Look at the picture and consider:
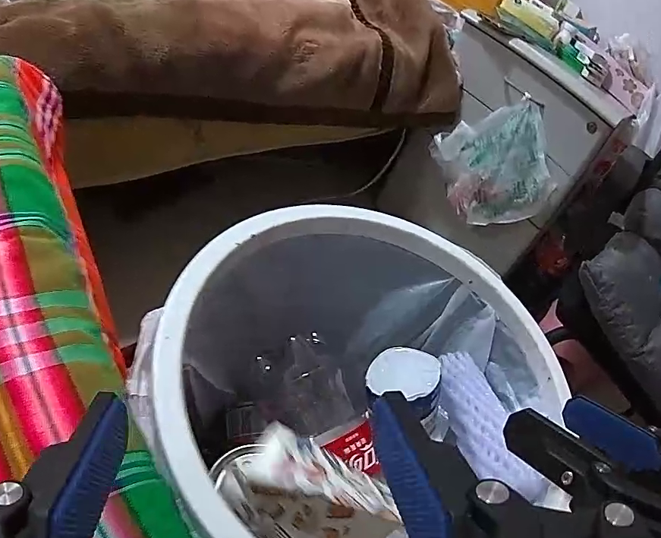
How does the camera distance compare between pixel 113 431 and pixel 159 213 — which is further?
pixel 159 213

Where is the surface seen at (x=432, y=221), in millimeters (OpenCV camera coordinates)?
(250, -114, 1110)

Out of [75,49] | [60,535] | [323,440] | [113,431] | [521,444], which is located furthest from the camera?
[75,49]

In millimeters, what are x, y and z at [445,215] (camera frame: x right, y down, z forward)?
(272, -125, 1076)

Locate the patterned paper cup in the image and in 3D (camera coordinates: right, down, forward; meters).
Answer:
(303, 496), at (-0.007, 0.084, 0.158)

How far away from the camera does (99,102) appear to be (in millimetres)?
521

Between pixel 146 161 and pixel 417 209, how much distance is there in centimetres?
68.5

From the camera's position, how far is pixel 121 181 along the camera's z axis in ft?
2.099

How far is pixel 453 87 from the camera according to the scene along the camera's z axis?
91.7 cm

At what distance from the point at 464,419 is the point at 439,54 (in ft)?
2.793

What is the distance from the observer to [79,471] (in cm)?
7.5

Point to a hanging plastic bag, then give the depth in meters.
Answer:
(495,163), 0.885 meters

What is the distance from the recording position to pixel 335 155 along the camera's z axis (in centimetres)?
108.6

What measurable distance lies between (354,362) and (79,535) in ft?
0.875

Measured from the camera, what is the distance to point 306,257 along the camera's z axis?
0.286 metres

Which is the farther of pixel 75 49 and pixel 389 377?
pixel 75 49

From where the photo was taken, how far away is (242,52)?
0.631m

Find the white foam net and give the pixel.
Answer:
(474,414)

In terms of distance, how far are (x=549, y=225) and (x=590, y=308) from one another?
405 millimetres

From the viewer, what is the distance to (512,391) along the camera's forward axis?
0.288m

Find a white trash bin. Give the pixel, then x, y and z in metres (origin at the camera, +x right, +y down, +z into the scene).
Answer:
[182, 292], at (-0.067, 0.011, 0.204)
